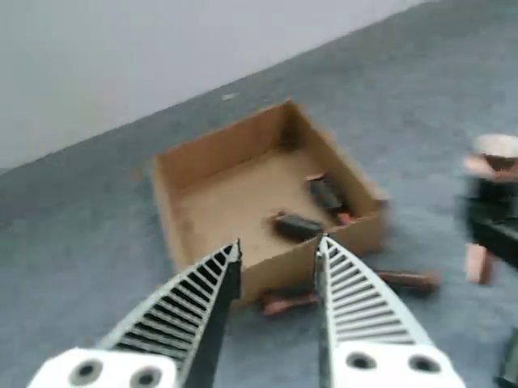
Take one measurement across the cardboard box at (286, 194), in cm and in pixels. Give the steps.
Actual span ~ 15.2 cm
Opposite edges: (168, 244), (355, 165)
Span in pixels = sqrt((355 - 168)**2 + (244 - 165)**2) = 203 px
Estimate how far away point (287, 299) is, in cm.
26.7
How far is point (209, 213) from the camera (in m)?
0.348
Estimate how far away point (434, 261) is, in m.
0.268
